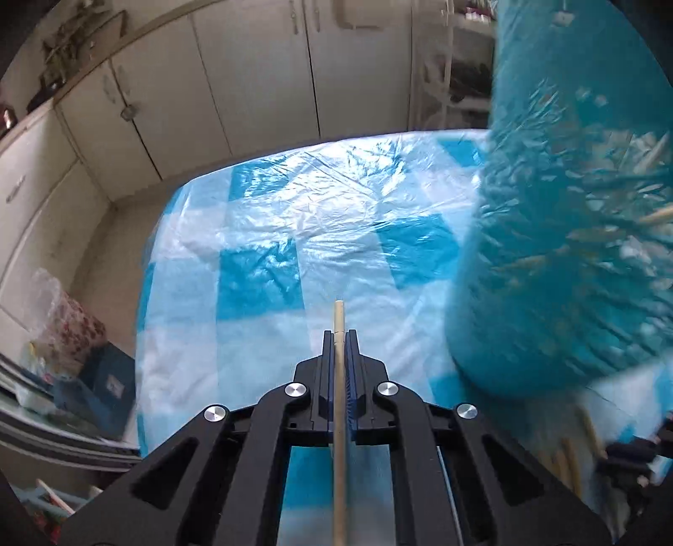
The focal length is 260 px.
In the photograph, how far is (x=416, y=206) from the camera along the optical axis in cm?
21.1

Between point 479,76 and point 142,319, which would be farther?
point 479,76

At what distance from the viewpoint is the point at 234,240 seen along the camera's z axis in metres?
0.198

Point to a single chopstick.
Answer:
[339,378]

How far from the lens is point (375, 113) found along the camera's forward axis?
0.874 meters

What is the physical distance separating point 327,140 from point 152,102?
0.747 meters

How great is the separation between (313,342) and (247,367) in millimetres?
43

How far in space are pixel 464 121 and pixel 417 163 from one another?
673mm

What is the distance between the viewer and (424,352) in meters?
0.143

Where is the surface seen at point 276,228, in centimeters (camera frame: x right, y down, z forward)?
(-4.7, -3.6, 20.4)

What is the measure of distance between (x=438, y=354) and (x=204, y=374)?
14.4 centimetres

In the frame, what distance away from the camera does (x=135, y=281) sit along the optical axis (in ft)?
2.392

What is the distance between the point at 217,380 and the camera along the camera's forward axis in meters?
0.136

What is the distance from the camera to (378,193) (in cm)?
22.1

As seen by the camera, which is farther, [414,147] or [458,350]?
[414,147]

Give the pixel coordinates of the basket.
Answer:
(568,231)

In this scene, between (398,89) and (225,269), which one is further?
(398,89)

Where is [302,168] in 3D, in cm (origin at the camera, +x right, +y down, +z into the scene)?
(-3.3, -10.8, 25.0)

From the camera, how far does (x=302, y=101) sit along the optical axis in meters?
0.798
